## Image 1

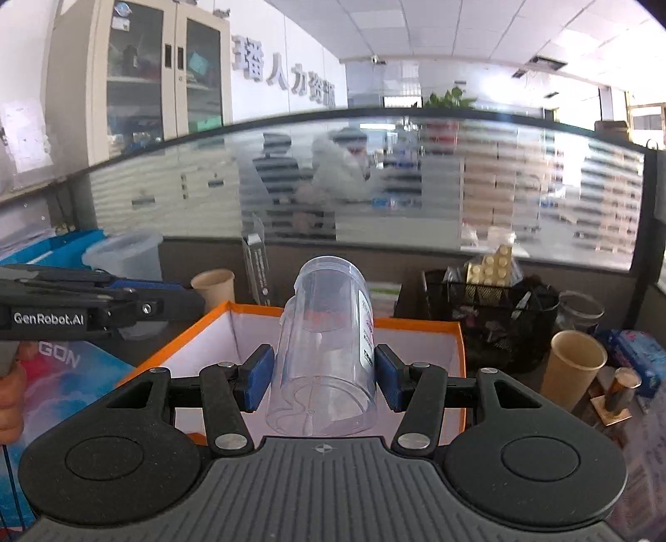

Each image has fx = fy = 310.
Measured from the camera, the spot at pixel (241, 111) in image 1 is 2.08 m away.
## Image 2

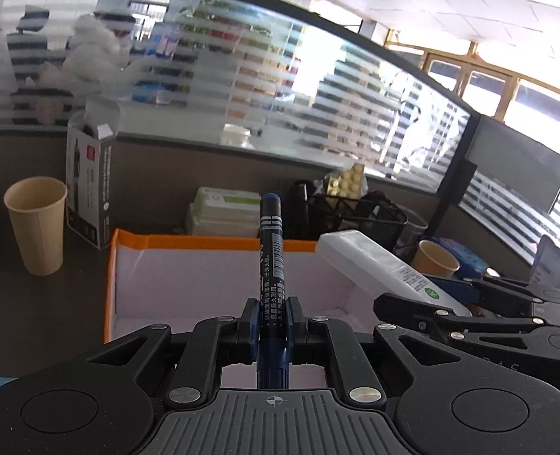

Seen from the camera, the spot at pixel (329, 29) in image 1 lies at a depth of 2.83 m.
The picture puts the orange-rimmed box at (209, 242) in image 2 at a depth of 0.26 m.
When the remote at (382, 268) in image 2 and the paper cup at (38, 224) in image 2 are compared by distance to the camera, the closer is the remote.
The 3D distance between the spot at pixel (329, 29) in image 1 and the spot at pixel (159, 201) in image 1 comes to 3.57 m.
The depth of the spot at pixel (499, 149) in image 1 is 0.36 m.
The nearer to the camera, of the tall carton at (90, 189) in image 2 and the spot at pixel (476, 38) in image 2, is the tall carton at (90, 189) in image 2.
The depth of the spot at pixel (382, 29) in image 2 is 4.52 m.
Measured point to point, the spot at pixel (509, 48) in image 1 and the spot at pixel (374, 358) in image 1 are 4.69 m apart.
